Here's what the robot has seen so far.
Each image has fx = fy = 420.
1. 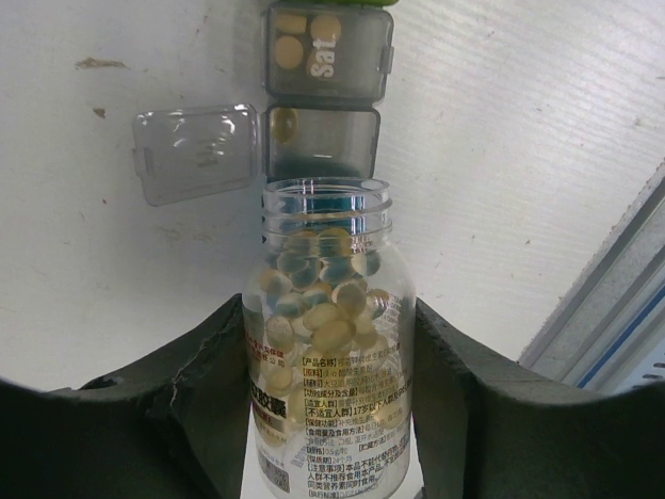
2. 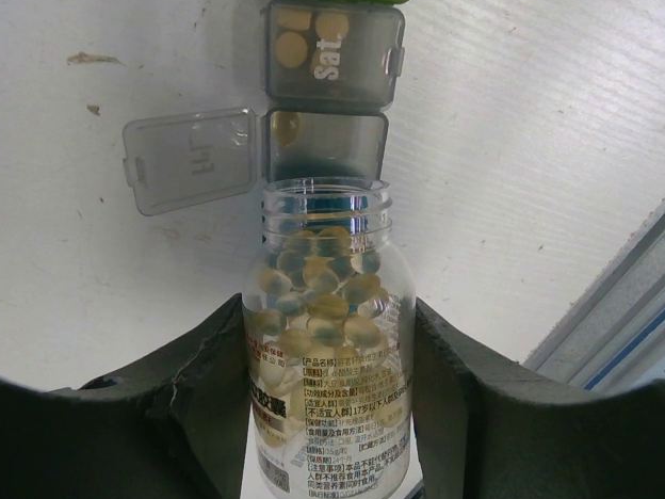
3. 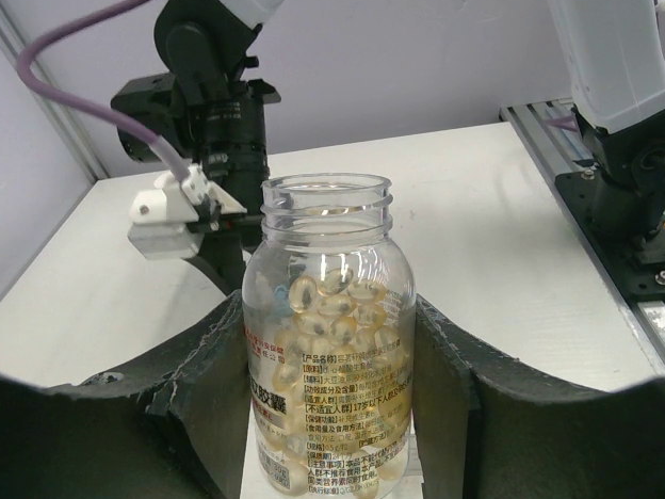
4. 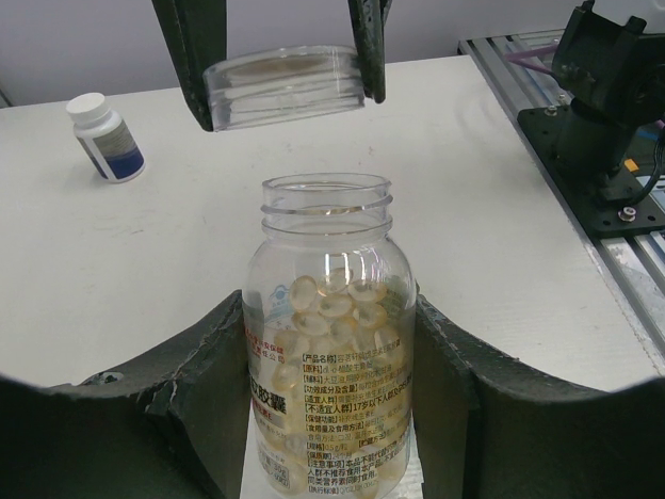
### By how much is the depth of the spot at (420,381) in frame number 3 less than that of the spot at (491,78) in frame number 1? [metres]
0.044m

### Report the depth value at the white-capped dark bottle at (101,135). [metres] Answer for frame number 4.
0.427m

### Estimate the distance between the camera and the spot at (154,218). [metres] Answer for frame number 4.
0.430m

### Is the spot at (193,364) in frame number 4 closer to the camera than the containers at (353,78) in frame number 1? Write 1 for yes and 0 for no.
1

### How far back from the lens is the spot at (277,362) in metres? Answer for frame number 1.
0.107m

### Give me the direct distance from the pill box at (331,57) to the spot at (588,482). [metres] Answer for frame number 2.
0.112m

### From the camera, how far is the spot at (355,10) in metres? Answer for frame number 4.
0.098m

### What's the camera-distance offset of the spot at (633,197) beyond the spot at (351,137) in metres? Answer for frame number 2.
0.047m

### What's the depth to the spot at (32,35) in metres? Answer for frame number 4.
0.584m

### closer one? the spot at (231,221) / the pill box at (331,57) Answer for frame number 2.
the pill box at (331,57)

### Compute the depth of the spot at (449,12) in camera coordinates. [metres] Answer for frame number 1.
0.144m

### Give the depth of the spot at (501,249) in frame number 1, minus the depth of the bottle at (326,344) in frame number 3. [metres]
0.097m

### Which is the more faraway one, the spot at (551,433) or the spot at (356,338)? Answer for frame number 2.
the spot at (356,338)

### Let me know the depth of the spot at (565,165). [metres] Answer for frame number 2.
0.168m

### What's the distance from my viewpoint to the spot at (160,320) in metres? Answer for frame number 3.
0.458m

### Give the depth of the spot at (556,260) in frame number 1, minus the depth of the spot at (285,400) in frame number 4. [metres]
0.098m

